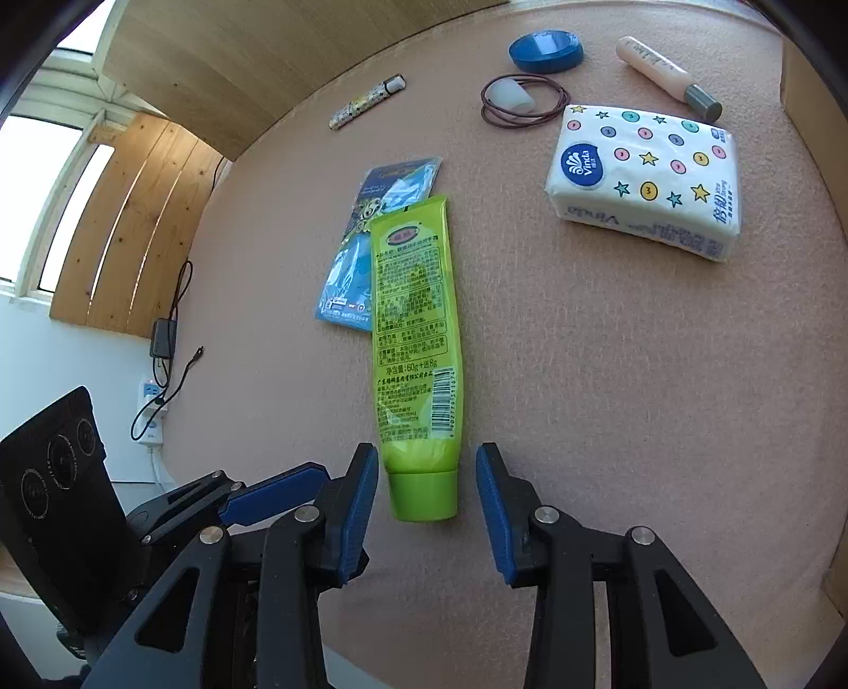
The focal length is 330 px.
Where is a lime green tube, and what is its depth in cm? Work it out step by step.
Position in the image: (416, 339)
Opposite edges: (373, 361), (462, 357)
Size in the image = √((462 − 373)² + (361 − 357)²) = 89 px
Actual size ≈ 3.7 cm
Distance from the camera = focal length × actual size ÷ size in the image = 330 × 3.7 ÷ 89 = 13.7 cm
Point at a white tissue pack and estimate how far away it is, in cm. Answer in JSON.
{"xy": [646, 179], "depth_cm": 7.8}
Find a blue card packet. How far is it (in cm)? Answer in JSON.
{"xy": [350, 274], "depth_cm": 18.1}
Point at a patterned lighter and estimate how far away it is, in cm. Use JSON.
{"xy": [366, 100], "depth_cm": 21.2}
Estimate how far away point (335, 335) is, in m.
0.189
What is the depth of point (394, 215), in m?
0.158
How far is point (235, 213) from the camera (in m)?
0.357
